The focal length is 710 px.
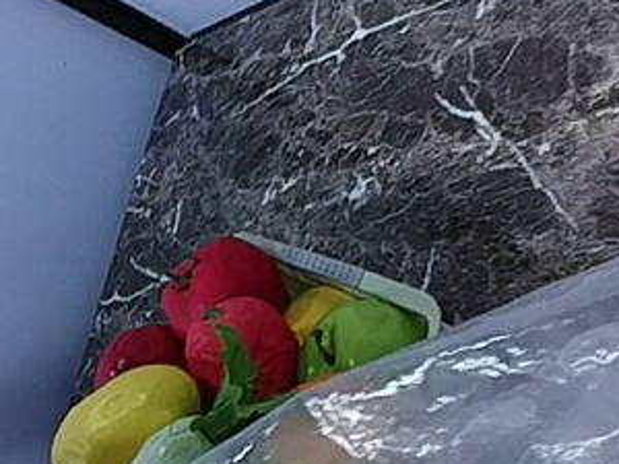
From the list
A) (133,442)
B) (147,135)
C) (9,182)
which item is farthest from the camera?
(147,135)

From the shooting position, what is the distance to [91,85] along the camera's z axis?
2.855ft

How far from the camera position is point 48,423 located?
80.1cm

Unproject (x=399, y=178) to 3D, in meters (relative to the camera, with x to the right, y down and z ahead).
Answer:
(0.066, -0.040, 0.520)

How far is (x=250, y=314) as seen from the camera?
37.9cm

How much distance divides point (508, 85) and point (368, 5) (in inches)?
7.94

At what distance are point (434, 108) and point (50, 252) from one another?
0.520 meters

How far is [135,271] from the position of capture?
0.772 meters

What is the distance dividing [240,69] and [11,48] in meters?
0.297

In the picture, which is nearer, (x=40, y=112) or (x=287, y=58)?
(x=287, y=58)

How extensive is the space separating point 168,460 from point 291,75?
0.447 metres

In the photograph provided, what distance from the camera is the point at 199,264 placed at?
1.442ft

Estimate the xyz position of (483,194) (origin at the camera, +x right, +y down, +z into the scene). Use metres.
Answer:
(0.114, -0.025, 0.455)

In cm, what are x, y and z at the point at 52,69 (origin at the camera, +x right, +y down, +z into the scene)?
(-31.9, -21.0, 83.5)

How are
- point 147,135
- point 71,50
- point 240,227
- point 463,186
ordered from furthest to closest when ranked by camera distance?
point 147,135, point 71,50, point 240,227, point 463,186

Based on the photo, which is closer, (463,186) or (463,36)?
(463,186)

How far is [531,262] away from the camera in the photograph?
41.1cm

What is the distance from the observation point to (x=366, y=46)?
0.605 meters

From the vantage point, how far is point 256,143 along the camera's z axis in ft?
2.217

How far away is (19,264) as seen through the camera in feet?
2.597

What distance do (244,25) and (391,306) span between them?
511 millimetres

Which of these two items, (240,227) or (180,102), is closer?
(240,227)

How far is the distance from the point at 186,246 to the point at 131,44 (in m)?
0.357
